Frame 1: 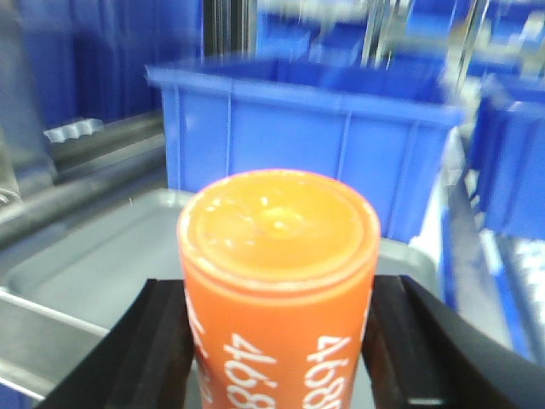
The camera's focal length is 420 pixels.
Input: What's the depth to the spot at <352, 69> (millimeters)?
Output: 765 mm from the camera.
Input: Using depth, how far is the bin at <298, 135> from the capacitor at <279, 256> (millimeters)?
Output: Best guess: 400 mm.
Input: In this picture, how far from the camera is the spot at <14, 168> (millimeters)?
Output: 441 mm or so.
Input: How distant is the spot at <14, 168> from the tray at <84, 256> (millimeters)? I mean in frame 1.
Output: Approximately 123 mm.
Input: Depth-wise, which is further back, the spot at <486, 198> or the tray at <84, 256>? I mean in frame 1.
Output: The spot at <486, 198> sits farther back.
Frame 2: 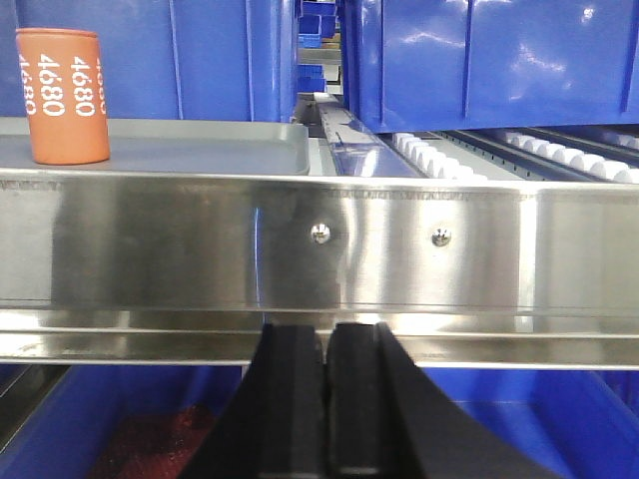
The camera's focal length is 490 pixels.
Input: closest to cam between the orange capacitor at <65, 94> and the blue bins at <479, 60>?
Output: The orange capacitor is in front.
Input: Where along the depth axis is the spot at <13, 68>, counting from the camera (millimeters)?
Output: Roughly 440 mm from the viewpoint.
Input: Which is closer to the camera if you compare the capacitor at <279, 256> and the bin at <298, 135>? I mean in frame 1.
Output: That would be the capacitor.
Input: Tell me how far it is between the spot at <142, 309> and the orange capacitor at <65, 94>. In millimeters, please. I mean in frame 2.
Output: Looks like 148 mm.
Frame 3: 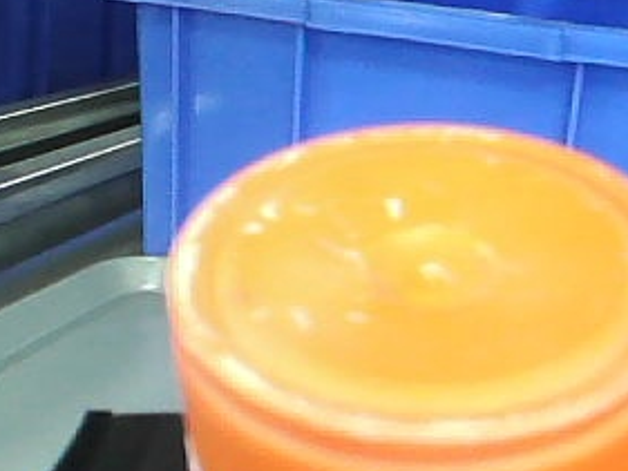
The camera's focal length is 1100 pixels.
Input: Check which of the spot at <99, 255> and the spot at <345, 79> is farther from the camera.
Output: The spot at <99, 255>.
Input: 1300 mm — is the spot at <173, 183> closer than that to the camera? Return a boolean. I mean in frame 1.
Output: True
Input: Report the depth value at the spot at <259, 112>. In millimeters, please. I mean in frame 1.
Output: Depth: 476 mm.
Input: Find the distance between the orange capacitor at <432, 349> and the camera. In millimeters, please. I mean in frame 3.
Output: It's 84 mm away.
